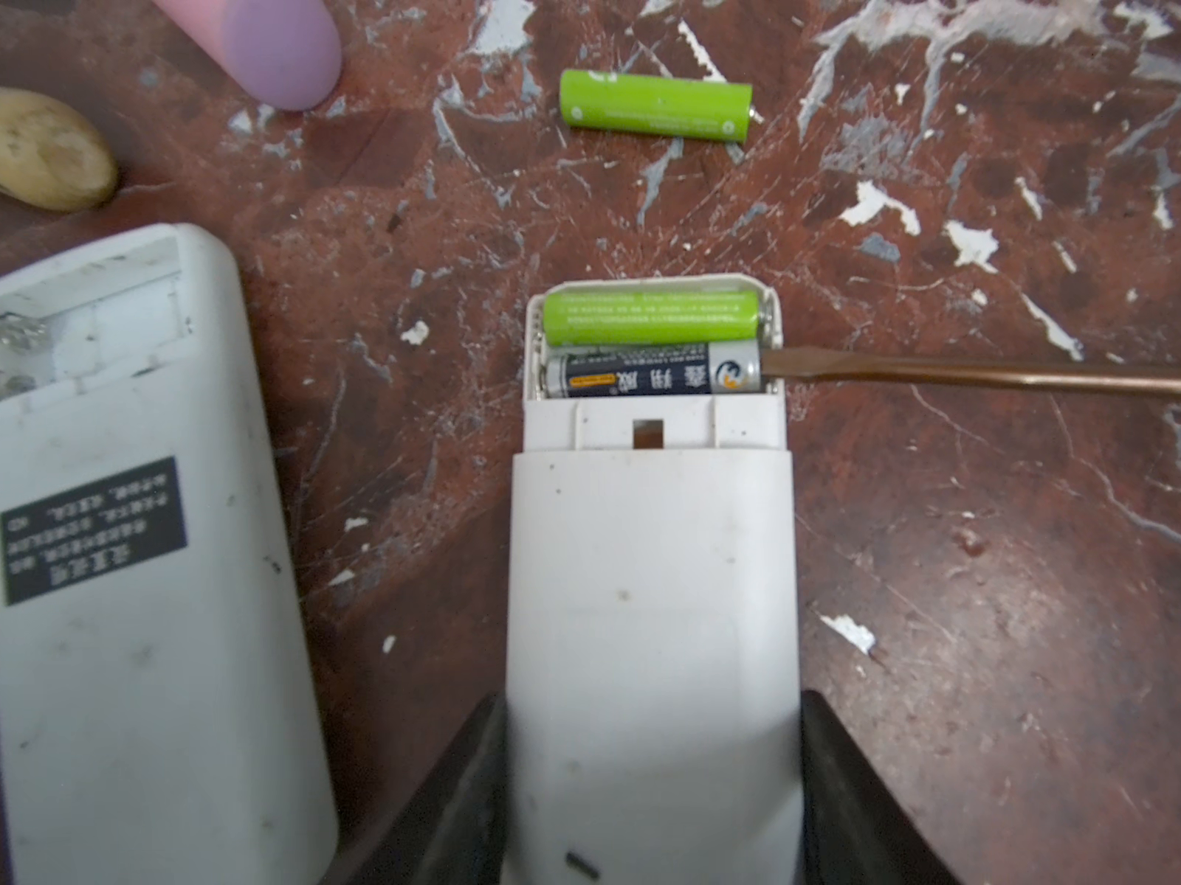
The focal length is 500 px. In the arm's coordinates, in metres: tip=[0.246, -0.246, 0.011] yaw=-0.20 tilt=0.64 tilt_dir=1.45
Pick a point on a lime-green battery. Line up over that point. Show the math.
Lime-green battery: at (658, 105)
Spot straight below the gripper: (654, 728)
Gap right in the picture ≈ 0.001 m
Gap up in the picture ≈ 0.122 m
Picture right, in the arm's axes = (cos(yaw), sin(yaw)) = (cos(-0.20), sin(-0.20)) = (0.980, -0.199)
Picture up, in the arm's axes = (-sin(yaw), cos(yaw)) = (0.199, 0.980)
Move = gap right × picture right + gap up × picture up = 0.001 × (0.980, -0.199) + 0.122 × (0.199, 0.980) = (0.025, 0.119) m
Target = tip + move = (0.246, -0.246) + (0.025, 0.119) = (0.271, -0.127) m
Length of the move = √(0.025² + 0.119²) = 0.122 m
Already lined up (within 0.02 m)? 0.122 ≥ 0.02, so no
